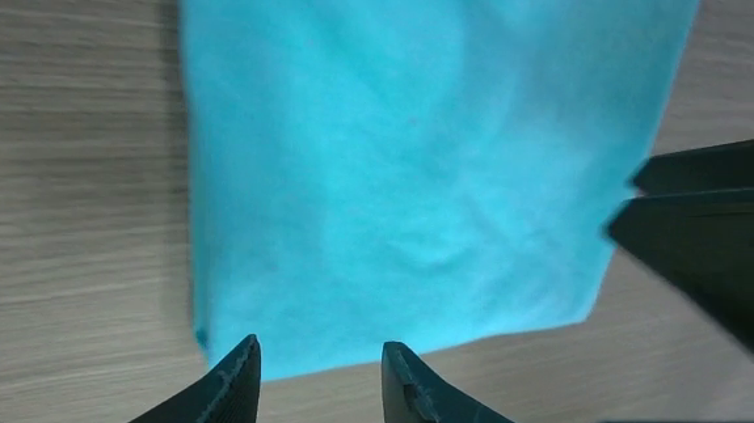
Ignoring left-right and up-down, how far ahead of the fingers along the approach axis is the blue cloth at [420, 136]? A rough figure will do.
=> 0.08 metres.
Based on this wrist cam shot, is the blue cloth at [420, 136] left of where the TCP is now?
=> No.
